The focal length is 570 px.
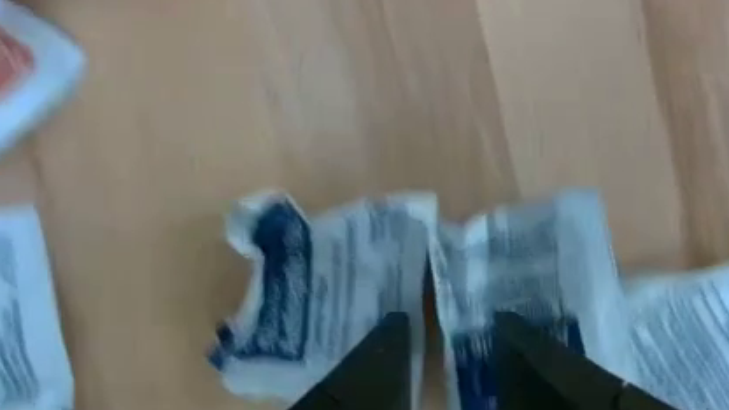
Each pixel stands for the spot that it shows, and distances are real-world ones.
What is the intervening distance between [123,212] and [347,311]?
0.154 feet

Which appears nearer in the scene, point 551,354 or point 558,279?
point 551,354

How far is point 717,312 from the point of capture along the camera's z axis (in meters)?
0.108

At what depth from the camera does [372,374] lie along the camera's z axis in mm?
77

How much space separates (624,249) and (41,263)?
114 millimetres

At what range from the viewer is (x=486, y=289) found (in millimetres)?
105

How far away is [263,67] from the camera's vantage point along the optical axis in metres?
0.111

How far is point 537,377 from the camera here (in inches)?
3.07

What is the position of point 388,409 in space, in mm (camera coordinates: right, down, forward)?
(3, 26, 70)

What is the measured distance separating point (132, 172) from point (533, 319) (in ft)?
0.265

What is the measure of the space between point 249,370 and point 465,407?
0.042 meters

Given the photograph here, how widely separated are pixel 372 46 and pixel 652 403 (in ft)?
0.256

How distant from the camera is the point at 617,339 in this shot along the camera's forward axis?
103 mm

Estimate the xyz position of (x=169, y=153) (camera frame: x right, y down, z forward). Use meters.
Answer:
(-0.037, -0.010, 0.112)

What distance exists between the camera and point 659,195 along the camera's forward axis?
109mm

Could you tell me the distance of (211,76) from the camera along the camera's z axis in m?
0.111

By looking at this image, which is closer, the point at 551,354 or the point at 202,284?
the point at 551,354

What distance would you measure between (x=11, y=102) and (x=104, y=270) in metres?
0.034

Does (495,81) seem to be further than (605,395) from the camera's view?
Yes

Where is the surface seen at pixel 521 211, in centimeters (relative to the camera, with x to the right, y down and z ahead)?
(3.1, 0.1, 11.0)

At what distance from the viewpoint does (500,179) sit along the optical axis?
11.0cm
